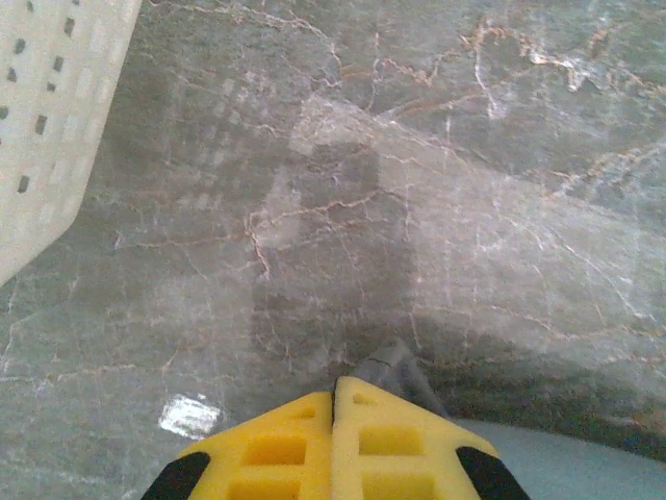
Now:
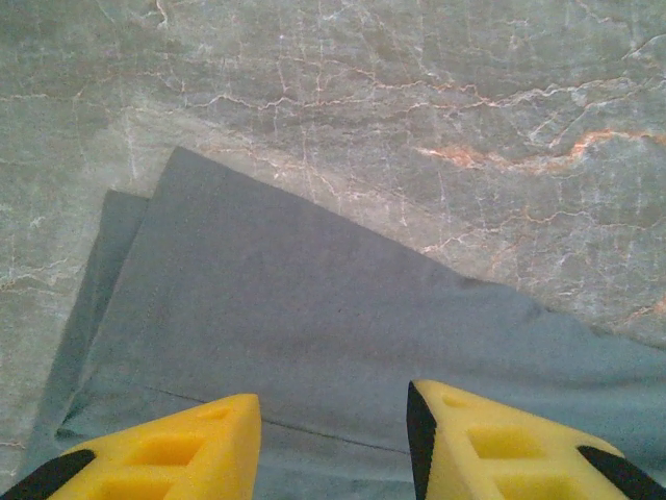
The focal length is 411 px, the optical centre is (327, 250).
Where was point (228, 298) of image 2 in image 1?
out of view
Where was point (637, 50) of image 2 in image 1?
out of view
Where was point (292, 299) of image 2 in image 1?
out of view
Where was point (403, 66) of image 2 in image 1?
[597, 306]
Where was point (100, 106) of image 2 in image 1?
[191, 376]
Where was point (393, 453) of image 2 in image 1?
out of view
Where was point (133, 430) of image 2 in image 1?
on the gripper
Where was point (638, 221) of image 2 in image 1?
out of view
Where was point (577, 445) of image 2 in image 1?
on the gripper
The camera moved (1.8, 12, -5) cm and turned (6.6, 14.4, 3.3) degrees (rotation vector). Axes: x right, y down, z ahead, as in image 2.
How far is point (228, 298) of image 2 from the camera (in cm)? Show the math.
Match in image 1: out of view, so can't triangulate
Depth by eye ~ 18.4 cm
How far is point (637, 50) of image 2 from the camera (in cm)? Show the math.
Match in image 1: out of view, so can't triangulate
Depth by eye ~ 23.2 cm
